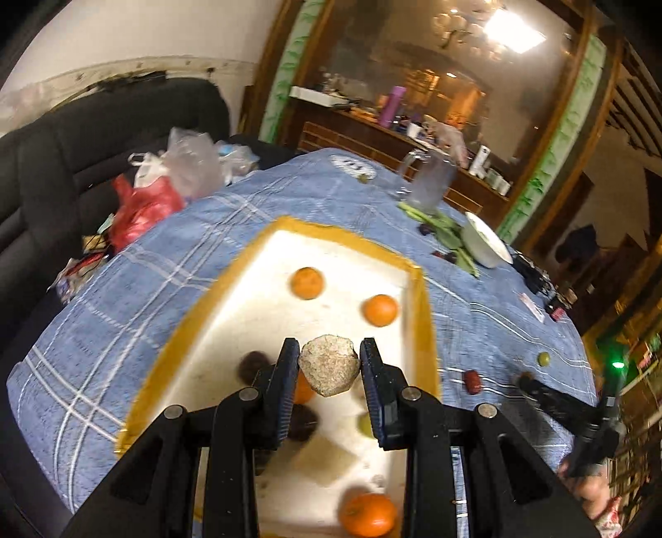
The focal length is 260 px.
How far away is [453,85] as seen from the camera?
882mm

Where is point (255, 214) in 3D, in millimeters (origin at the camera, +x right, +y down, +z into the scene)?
(-97, -85, 318)

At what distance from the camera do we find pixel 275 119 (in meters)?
1.277

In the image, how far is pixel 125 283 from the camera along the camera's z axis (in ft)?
0.587

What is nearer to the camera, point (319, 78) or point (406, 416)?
point (406, 416)

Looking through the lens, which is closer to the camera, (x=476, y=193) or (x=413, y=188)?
(x=413, y=188)

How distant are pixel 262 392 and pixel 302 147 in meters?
1.337

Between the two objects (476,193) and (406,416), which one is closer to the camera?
(406,416)

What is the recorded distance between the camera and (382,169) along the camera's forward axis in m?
0.666

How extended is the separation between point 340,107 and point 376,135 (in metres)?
0.218

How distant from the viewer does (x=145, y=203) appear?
48.8 cm

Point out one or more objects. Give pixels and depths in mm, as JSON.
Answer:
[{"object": "white foam tray", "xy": [248, 306], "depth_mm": 226}, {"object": "rough tan-brown fruit", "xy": [329, 364], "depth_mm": 115}]

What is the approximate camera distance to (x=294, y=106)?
1.078m

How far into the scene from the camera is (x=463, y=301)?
13.77 inches

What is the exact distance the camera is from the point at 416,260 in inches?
14.15

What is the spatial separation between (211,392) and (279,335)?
8.0cm

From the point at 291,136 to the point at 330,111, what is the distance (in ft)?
0.855

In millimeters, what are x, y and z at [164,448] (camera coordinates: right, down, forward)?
(-44, 45, 46)
